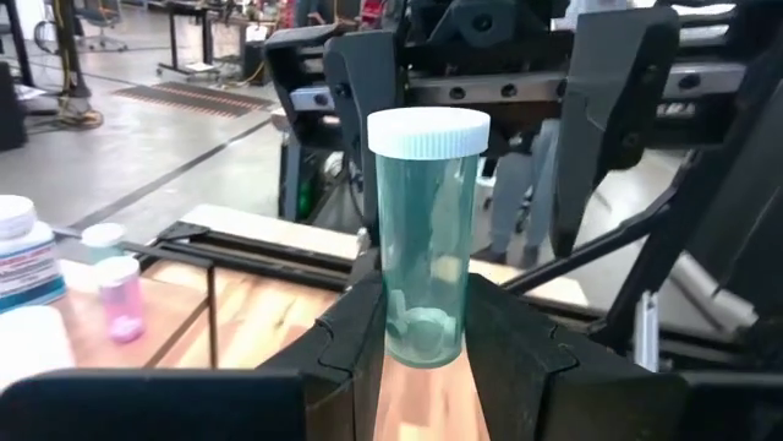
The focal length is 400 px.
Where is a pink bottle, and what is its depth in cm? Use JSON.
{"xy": [115, 268], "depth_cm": 27.8}
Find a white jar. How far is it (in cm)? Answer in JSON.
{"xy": [31, 276], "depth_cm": 29.9}
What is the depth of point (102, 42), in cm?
525.0
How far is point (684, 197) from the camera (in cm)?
49.2
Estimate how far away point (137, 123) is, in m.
3.46
